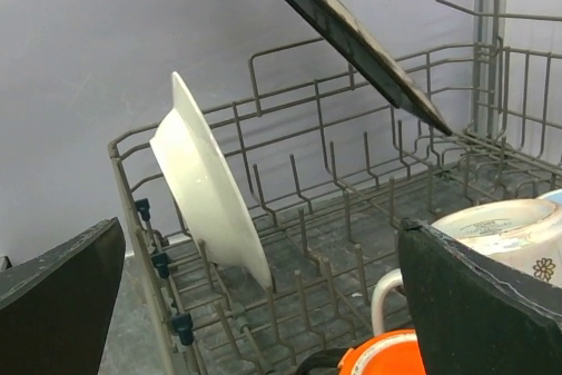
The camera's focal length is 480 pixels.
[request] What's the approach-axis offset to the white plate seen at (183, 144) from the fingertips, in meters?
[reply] In the pointing direction, the distance still to close between the jaws and the white plate seen at (183, 144) is 0.165 meters.
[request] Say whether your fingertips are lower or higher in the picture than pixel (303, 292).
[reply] In the picture, the fingertips appear higher than pixel (303, 292).
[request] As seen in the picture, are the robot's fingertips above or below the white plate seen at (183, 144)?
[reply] In the picture, the robot's fingertips are below the white plate seen at (183, 144).
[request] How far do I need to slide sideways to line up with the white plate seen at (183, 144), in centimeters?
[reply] Lining my fingers up with the white plate seen at (183, 144) takes a sideways move of 6.0 centimeters to the left.
